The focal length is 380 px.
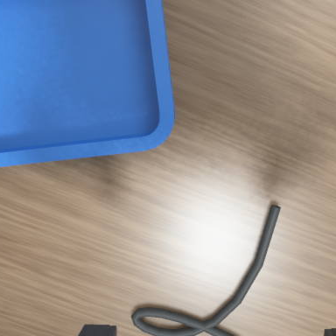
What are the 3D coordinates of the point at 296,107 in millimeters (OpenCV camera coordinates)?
(56, -26, 162)

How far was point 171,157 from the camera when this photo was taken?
0.555 feet

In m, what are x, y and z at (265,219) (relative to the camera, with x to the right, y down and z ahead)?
(0.045, 0.024, 0.174)

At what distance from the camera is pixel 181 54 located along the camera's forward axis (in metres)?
0.16

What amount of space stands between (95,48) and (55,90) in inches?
0.96

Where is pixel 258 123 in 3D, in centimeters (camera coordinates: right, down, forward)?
(4.0, -2.0, 16.4)

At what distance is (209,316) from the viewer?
18.5cm

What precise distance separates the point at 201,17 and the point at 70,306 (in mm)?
148

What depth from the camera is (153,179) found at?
172mm

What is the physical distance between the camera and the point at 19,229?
0.588 ft

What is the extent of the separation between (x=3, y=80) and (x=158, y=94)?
6.8 centimetres

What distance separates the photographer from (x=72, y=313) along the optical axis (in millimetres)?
188

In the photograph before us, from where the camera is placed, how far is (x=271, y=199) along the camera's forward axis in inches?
6.75

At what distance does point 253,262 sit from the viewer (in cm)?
17.8

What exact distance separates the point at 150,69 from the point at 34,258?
104mm

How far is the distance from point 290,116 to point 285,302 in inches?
3.56

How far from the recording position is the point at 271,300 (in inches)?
7.18
